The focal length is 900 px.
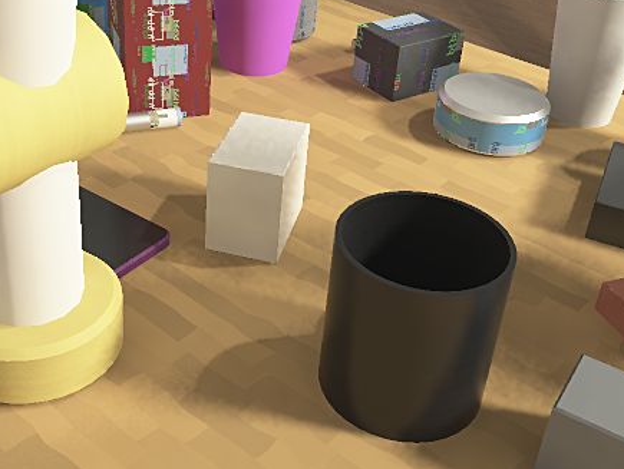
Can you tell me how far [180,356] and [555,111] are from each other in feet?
1.349

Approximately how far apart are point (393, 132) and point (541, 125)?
0.360ft

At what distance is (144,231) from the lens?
54.4 cm

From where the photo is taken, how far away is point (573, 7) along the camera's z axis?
2.233 ft

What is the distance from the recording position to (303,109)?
2.349 ft

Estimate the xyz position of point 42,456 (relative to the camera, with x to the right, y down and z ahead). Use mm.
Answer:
(-122, 101, 408)

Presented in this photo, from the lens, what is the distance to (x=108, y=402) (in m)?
0.439

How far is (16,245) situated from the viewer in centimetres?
39.9

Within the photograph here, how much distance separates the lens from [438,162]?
0.662 metres

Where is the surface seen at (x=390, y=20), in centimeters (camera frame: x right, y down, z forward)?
(6.7, -18.2, 75.8)

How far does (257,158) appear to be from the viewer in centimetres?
51.9

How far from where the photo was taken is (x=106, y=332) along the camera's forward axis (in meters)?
0.438

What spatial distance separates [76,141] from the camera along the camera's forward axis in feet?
1.256

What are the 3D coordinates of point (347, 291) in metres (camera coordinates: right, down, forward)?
(0.016, 0.026, 0.409)
